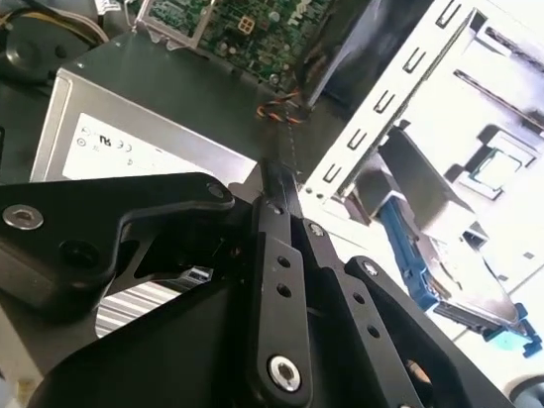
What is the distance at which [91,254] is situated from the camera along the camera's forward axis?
0.07 m

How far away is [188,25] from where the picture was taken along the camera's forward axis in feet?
1.01

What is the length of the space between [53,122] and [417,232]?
29.3cm

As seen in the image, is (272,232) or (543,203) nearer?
(272,232)

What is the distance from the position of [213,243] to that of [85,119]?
13.6cm

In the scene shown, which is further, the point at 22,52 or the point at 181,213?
the point at 22,52

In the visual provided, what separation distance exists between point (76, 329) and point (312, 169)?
0.16 metres

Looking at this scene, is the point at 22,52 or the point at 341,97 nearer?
the point at 341,97

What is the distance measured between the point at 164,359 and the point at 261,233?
43mm

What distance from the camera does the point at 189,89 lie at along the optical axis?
25.3 cm

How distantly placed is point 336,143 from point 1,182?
0.19m

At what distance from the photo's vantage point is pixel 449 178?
399 millimetres

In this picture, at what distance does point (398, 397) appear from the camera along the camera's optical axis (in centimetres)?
6.8

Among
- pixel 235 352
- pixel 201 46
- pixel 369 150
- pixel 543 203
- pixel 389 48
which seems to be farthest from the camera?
pixel 543 203

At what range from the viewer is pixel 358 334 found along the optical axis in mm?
79

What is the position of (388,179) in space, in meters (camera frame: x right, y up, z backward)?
(0.112, 0.024, -0.380)

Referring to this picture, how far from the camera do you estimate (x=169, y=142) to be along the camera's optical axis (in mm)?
211

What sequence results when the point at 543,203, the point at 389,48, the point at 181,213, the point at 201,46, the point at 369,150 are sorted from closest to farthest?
the point at 181,213
the point at 389,48
the point at 369,150
the point at 201,46
the point at 543,203

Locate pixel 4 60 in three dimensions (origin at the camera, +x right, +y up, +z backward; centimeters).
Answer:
(-23.1, 12.3, -32.3)

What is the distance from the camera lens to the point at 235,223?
0.11 meters

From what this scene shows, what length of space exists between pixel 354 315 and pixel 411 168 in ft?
0.85

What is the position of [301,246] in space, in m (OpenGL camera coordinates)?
(0.009, -0.012, -0.115)

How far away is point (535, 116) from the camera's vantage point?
36.2 cm
